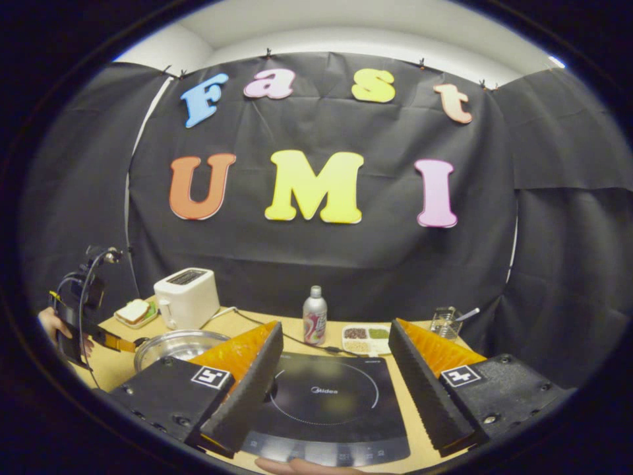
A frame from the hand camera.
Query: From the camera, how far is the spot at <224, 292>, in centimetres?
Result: 81.5 cm.
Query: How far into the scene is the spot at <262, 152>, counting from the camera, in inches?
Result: 29.8 in.
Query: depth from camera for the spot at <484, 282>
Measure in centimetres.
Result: 71.4 cm.
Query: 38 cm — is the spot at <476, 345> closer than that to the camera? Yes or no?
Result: No.
